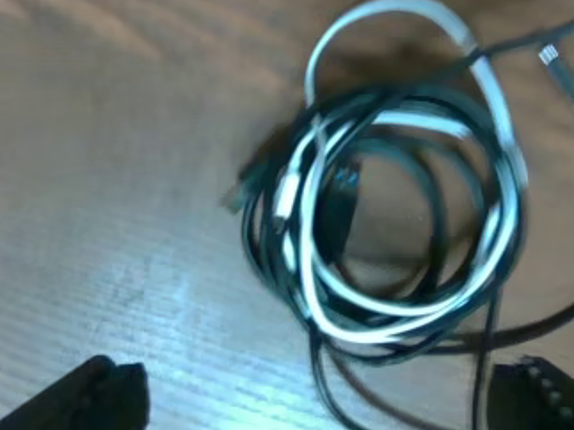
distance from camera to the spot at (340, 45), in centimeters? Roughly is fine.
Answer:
26 cm.
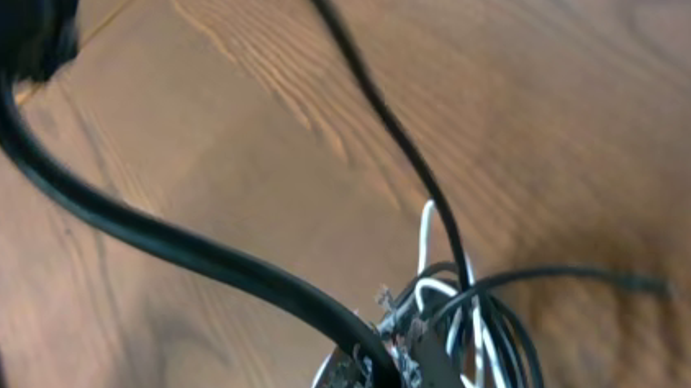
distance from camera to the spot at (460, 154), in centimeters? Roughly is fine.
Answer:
42 cm.
